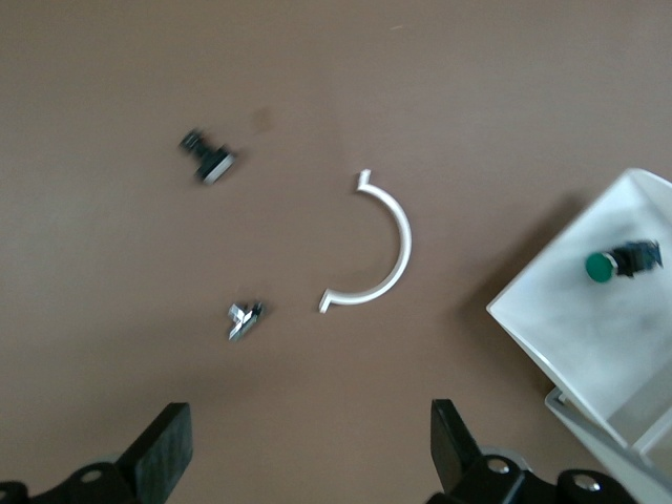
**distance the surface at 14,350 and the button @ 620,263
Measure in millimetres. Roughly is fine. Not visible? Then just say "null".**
782 millimeters

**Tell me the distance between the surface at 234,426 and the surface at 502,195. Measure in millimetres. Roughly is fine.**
495 millimeters

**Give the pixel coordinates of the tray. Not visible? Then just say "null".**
588,326

